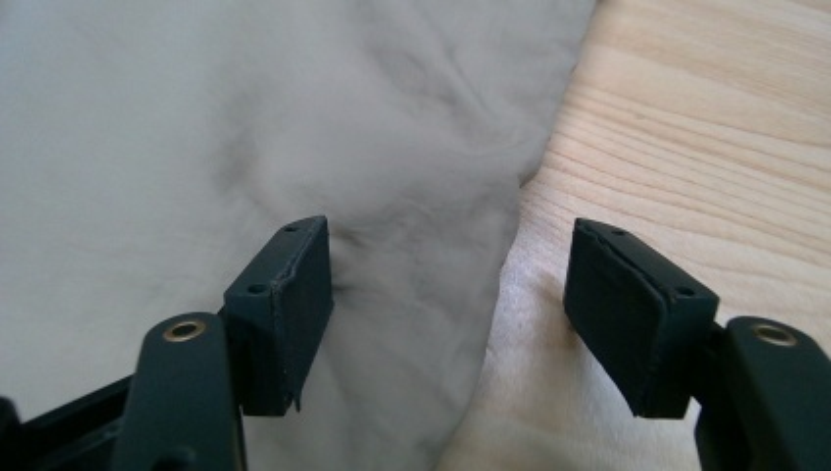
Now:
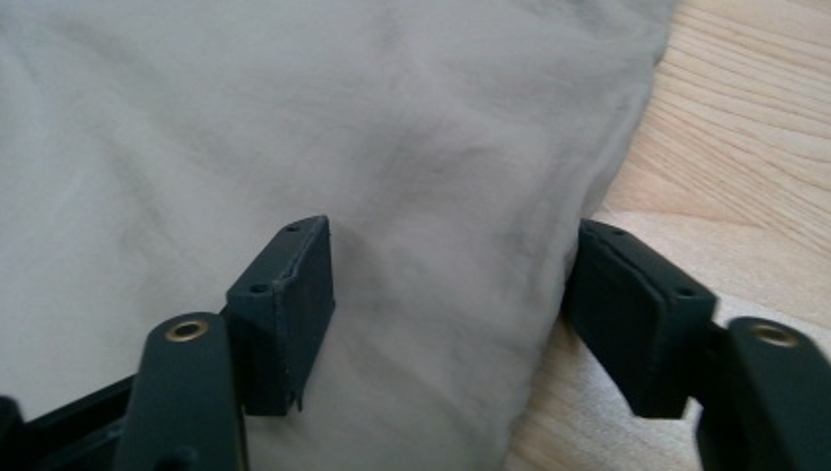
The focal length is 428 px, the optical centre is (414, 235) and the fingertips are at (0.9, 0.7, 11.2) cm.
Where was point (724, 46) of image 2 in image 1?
[624, 132]
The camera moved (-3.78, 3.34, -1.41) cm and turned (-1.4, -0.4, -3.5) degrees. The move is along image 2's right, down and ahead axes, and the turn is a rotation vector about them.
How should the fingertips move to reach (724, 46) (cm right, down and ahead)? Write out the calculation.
In image 1: (624, 132)
Lens distortion: small
Without the rotation = (624, 132) rotated by (1.4, 0.4, 3.5) degrees = (635, 134)
Shift in x = 635 − 724 = -89 px
Pixels from centre = 635 − 414 = 221 px
Depth = (focal length × move right − pixels from centre × move ahead) / shift = (428 × (-3.78) − 221 × (-1.41)) / (-89) = (-1617.84 − (-311.61)) / (-89) = -1306.23 / (-89) = 14.7 cm
Right of the camera ≈ 10.8 cm
Down from the camera ≈ -6.6 cm
From the fingertips = (right, down, depth) − fingertips = (10.8, -6.6, 14.7) − (0.9, 0.7, 11.2) = (9.9, -7.3, 3.5) cm
If I closed now, would that point be between the fingertips? no
